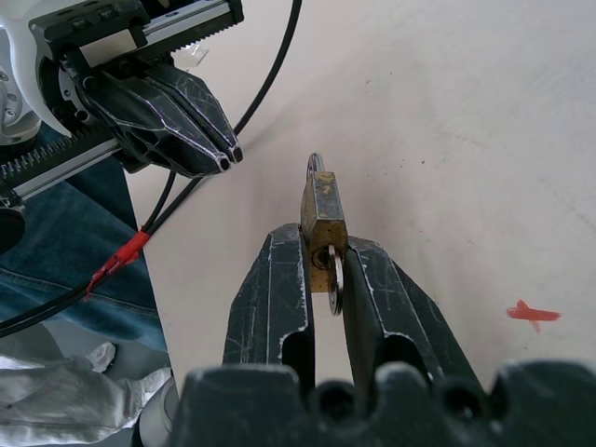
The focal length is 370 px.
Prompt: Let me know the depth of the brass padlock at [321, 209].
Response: roughly 93 mm

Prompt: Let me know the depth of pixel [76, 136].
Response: roughly 146 mm

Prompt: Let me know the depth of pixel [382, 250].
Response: roughly 87 mm

